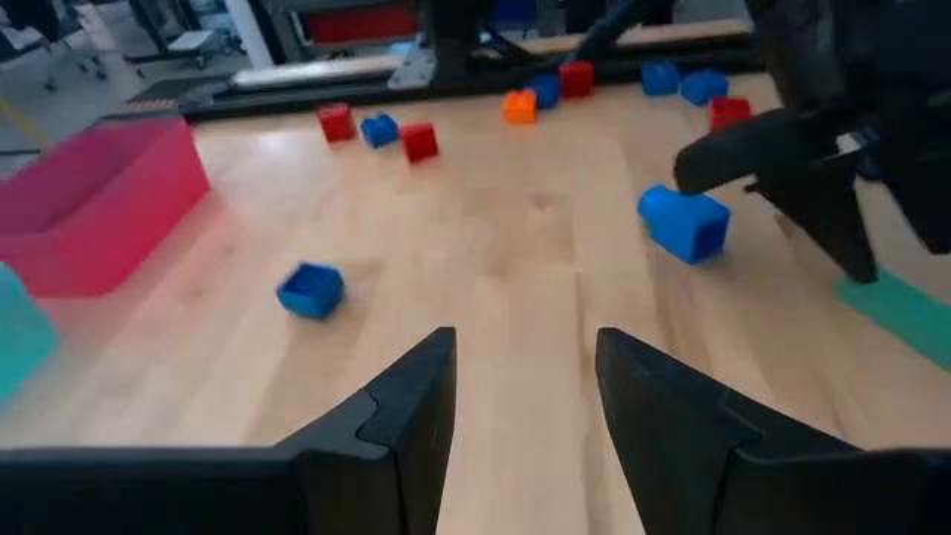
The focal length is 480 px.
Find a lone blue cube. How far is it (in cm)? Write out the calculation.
Position in the image: (311, 290)
Edges: (294, 314), (330, 266)
Span in the image = √((330 - 294)² + (314 - 266)²) = 60 px
True span ≈ 4.0 cm
Distance = focal length × true span / span in the image = 480 × 4.0 / 60 = 32.0 cm
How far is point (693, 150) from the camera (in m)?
0.251
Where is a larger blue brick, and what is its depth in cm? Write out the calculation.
Position in the image: (684, 223)
Edges: (640, 200), (723, 242)
Span in the image = √((723 - 640)² + (242 - 200)²) = 93 px
True span ≈ 6.1 cm
Distance = focal length × true span / span in the image = 480 × 6.1 / 93 = 31.5 cm
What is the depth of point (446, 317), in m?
0.314
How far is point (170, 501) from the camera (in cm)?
3.5
